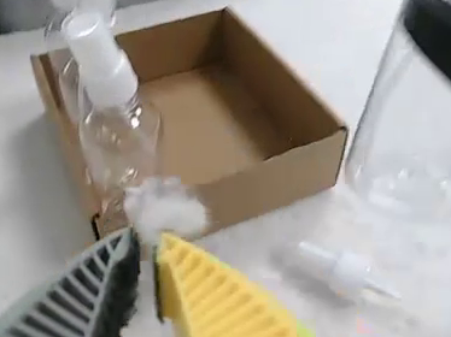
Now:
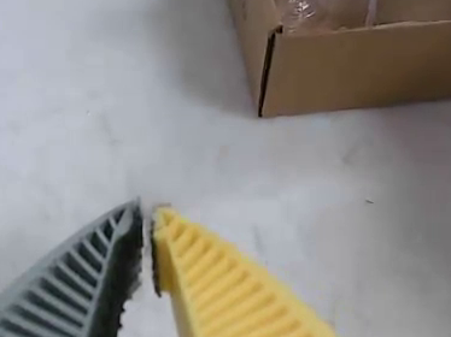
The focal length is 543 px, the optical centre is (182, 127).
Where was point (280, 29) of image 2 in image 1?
[97, 215]
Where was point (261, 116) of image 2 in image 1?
hidden
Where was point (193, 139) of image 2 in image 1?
hidden
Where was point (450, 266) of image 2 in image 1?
out of view
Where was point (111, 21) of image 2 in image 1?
out of view
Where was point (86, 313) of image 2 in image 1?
on the gripper
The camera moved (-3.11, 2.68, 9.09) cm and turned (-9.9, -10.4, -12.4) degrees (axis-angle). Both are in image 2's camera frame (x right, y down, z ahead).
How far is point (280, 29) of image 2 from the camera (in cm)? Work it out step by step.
Same point in image 1: (97, 215)
Lens distortion: small
Without the rotation = (97, 215) rotated by (9.9, 10.4, 12.4) degrees = (190, 111)
Parallax in x = 190 − 280 = -90 px
Pixels from centre = 190 − 182 = 8 px
Depth = (focal length × move right − pixels from centre × move ahead) / parallax = (543 × (-3.11) − 8 × 9.09) / (-90) = (-1688.73 − 72.72) / (-90) = -1761.45 / (-90) = 19.6 cm
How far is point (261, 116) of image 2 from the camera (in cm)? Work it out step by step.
Same point in image 1: hidden, so can't triangulate
Depth ≈ 23.2 cm
